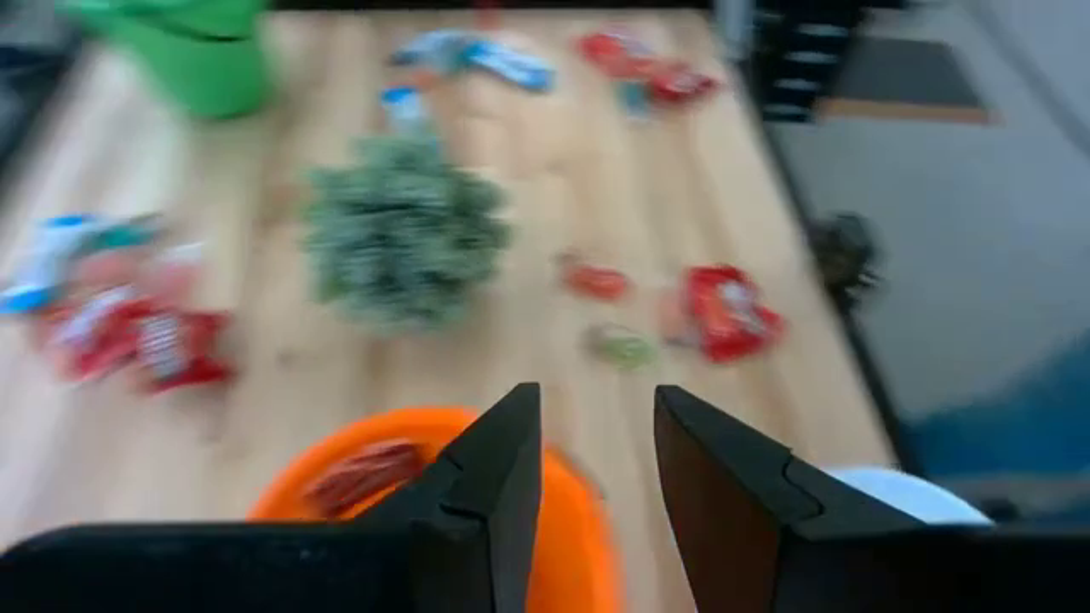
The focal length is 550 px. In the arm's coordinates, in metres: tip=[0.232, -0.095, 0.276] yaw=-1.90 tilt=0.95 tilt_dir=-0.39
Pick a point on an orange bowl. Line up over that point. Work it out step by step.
Orange bowl: pixel (573, 572)
Going straight down, the gripper lands at: (531, 596)
Error right in the image ~ 0.015 m
Error up in the image ~ -0.002 m
Image right, in the arm's axes = (cos(yaw), sin(yaw)) = (cos(-1.90), sin(-1.90)) = (-0.323, -0.946)
Image up, in the arm's axes = (-sin(yaw), cos(yaw)) = (0.946, -0.323)
Move = error right * image right + error up * image up = 0.015 * (-0.323, -0.946) + (-0.002) * (0.946, -0.323) = (-0.007, -0.014) m
Goal = tip + move = (0.232, -0.095) + (-0.007, -0.014) = (0.225, -0.109) m
Distance to move = sqrt((-0.007)**2 + (-0.014)**2) = 0.016 m
Already lined up (within 0.02 m)? 0.016 < 0.02, so yes
